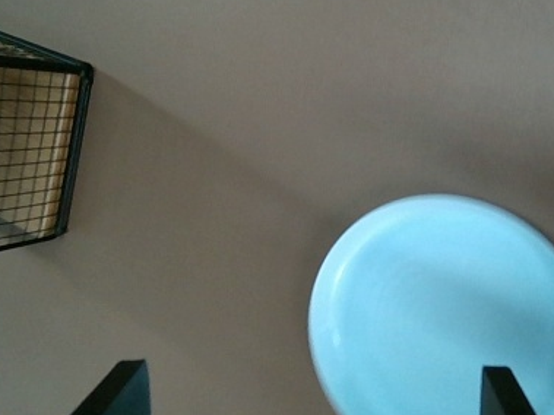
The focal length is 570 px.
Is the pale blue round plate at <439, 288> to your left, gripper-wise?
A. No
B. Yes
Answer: A
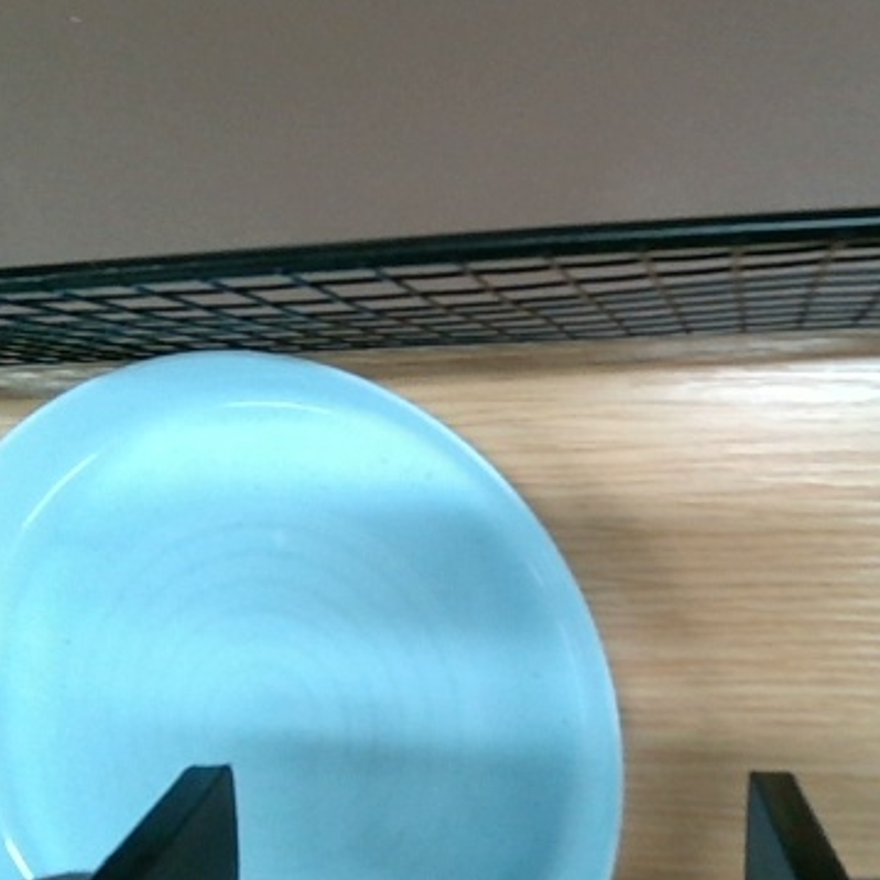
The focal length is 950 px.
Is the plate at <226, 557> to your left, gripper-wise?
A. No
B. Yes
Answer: B
